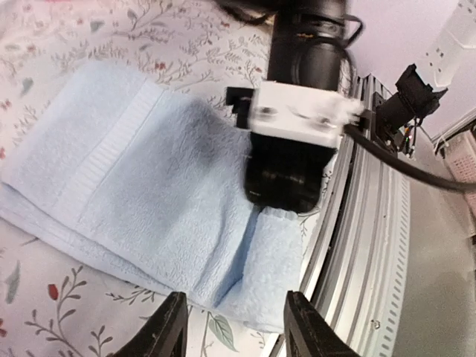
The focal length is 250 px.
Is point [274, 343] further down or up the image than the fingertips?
Down.
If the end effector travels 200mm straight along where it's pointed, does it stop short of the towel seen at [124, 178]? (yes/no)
No.
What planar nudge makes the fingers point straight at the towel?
Left 84mm, up 9mm.
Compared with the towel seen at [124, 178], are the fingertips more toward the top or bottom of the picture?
Bottom.
